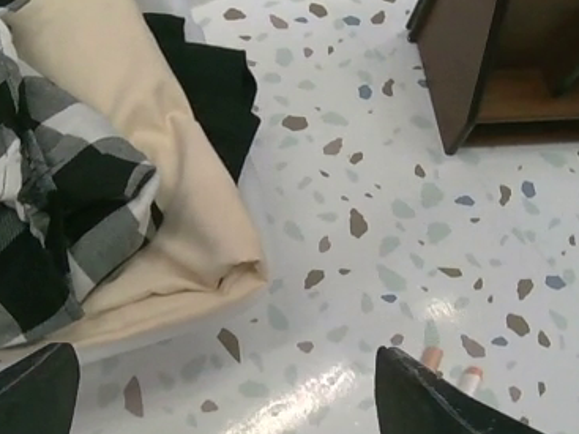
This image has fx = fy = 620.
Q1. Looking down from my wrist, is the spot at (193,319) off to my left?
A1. Yes.

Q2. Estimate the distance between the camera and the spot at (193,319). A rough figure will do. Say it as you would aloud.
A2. Three hundred fourteen millimetres.

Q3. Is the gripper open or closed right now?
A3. It's open.

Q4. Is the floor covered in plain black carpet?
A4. No, it's a pale, speckled surface with grey, brown and blue flecks.

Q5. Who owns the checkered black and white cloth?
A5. The photo can't tell me who owns it.

